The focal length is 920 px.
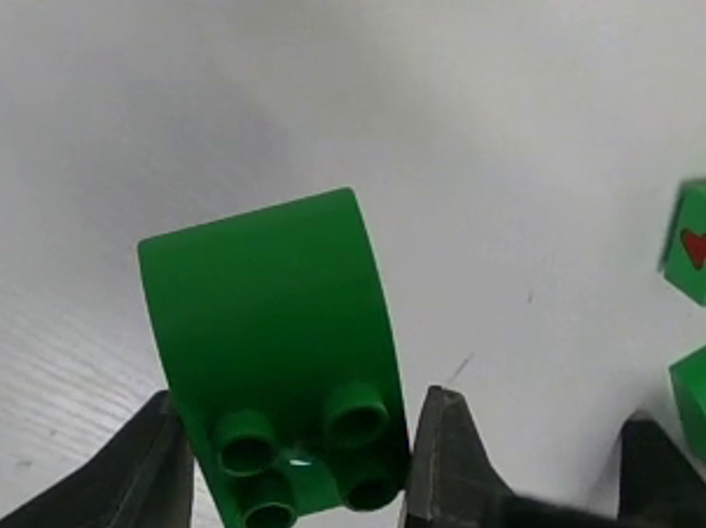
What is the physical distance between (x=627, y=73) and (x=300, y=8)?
9.7cm

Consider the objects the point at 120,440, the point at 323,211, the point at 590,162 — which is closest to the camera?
the point at 120,440

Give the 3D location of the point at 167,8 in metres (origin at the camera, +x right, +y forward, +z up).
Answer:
(-0.041, 0.204, 0.057)

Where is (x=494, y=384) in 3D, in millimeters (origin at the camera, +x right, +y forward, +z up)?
(44, 295, -38)

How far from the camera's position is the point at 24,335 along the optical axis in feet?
0.746

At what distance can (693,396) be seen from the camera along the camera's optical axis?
12.43 inches

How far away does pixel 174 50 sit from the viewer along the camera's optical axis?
0.209 metres

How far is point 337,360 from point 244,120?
10.7 cm

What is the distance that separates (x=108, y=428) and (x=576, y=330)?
148 mm

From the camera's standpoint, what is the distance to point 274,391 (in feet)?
0.429

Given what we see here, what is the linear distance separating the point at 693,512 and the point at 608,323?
0.063 metres

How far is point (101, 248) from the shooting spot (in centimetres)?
22.5

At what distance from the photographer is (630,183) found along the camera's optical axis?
27.6cm

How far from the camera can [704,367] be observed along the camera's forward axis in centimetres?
31.9

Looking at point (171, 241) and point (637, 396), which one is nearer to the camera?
point (171, 241)

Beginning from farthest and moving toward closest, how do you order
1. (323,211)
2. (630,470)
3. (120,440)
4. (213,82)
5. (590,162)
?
(630,470), (590,162), (213,82), (323,211), (120,440)

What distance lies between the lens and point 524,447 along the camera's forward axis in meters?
0.314

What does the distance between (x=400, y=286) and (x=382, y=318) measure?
132 millimetres

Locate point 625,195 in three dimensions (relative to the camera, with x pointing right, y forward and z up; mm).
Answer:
(79, 278, 20)

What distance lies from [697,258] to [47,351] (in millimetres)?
188

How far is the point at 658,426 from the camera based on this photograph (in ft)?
1.035

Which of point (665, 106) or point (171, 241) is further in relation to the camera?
point (665, 106)

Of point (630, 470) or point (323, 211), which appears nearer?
point (323, 211)
